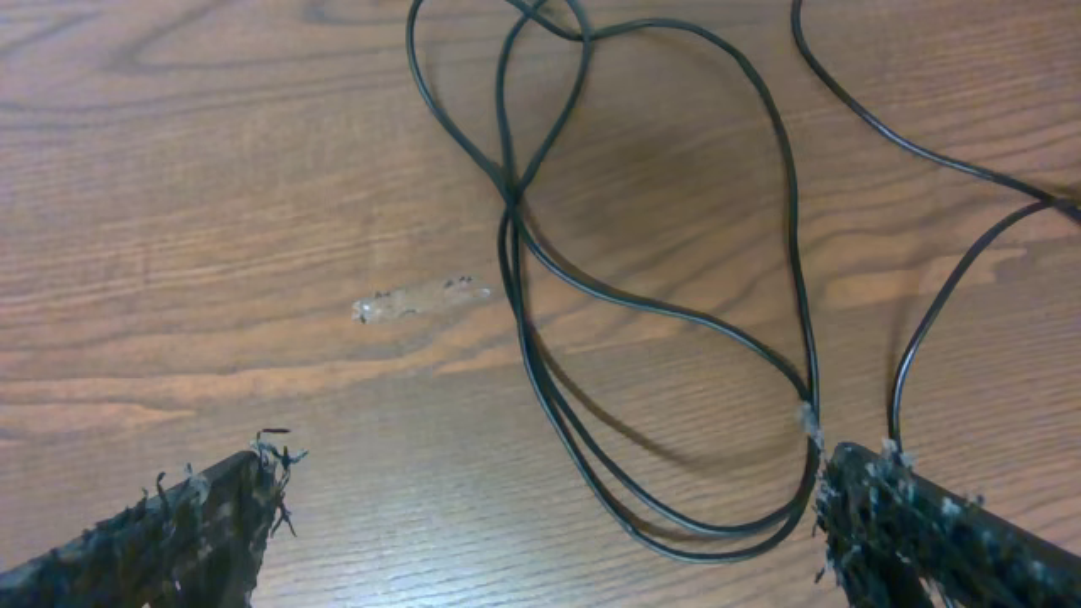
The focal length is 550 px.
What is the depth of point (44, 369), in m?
0.32
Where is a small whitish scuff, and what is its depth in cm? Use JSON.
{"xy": [429, 296], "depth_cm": 32.3}
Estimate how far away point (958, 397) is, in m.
0.30
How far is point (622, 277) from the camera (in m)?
0.32
